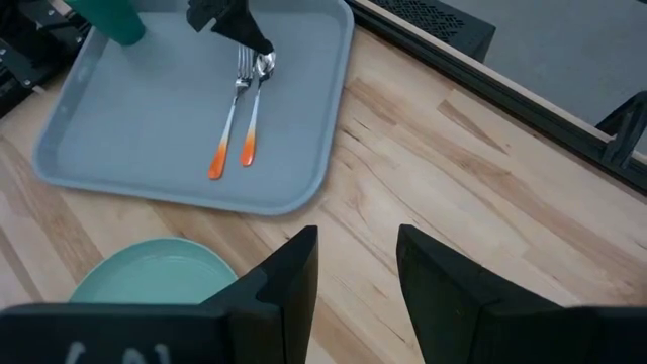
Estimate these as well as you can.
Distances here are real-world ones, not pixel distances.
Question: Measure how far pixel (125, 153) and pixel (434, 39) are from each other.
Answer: My estimate is 477 mm.

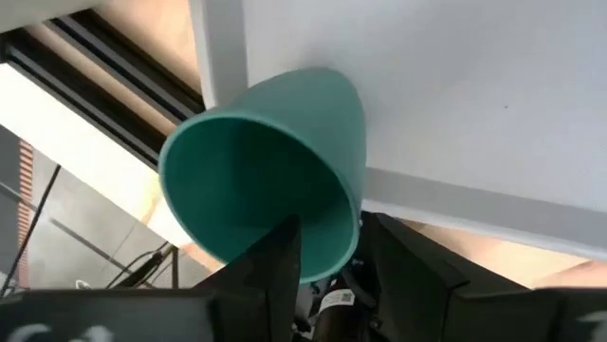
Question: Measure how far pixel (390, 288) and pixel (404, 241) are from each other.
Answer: My estimate is 17 mm.

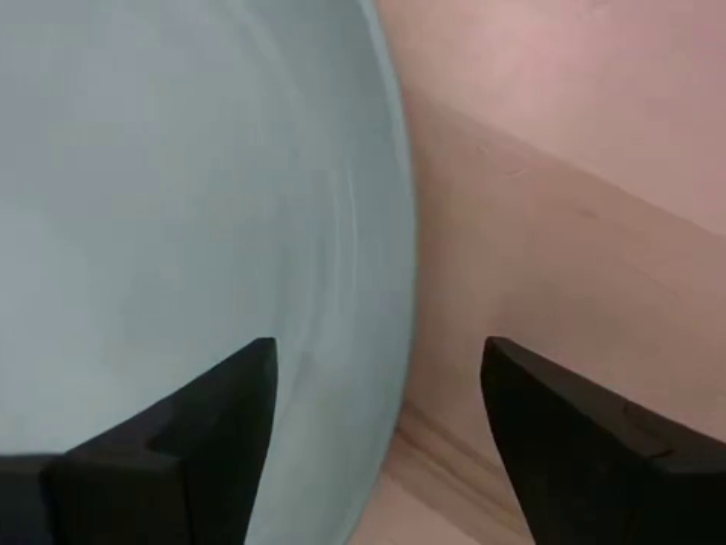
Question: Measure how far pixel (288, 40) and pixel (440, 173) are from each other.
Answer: My estimate is 54 mm.

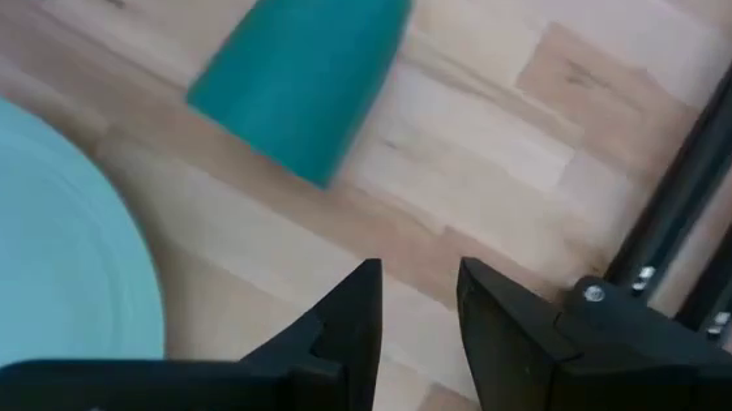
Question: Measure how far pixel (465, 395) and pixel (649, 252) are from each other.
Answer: My estimate is 134 mm.

